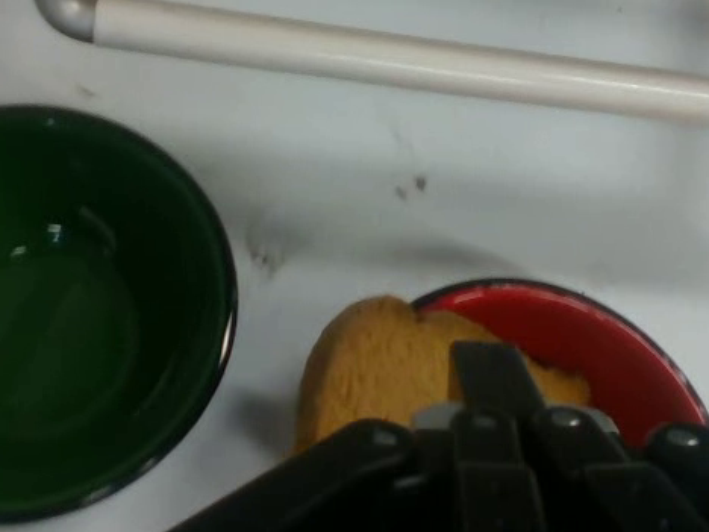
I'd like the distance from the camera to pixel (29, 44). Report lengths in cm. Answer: Its depth is about 42.7 centimeters.
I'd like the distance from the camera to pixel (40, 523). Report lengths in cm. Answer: Its depth is about 36.0 centimeters.
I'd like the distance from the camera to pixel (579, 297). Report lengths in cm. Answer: Its depth is about 37.3 centimeters.
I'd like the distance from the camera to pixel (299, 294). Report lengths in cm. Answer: Its depth is about 41.4 centimeters.
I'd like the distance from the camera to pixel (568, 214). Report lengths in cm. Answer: Its depth is about 45.8 centimeters.
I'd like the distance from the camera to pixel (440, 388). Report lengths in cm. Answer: Its depth is about 33.6 centimeters.
